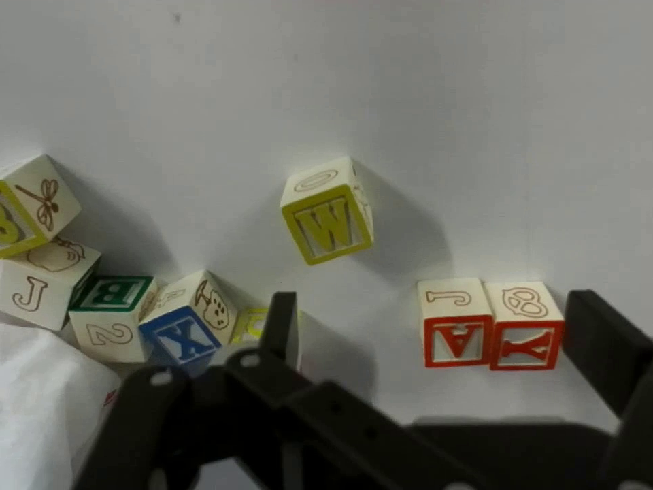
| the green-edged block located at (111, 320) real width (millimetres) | 32 |
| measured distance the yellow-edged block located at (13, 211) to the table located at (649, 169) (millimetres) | 262 |
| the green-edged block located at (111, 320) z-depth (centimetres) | 22.4 |
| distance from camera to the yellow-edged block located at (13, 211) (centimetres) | 19.9 |
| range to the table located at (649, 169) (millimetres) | 212 |
